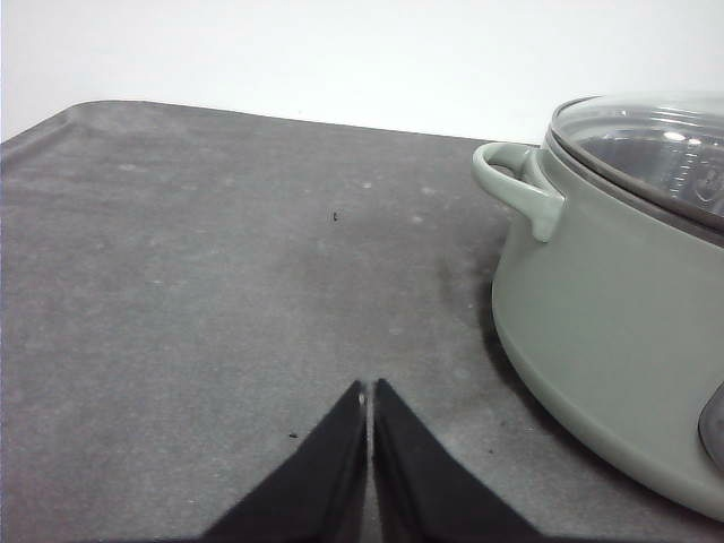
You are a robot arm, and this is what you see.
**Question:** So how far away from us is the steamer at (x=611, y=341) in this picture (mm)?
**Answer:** about 221 millimeters

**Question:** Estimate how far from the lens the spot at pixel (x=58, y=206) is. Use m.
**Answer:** about 0.429 meters

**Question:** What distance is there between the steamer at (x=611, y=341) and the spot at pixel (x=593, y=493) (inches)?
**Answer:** about 3.3 inches

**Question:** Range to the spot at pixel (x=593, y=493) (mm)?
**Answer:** about 249 millimeters

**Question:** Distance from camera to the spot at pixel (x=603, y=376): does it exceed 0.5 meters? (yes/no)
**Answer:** no

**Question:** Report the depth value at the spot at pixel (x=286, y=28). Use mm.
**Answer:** about 647 millimeters

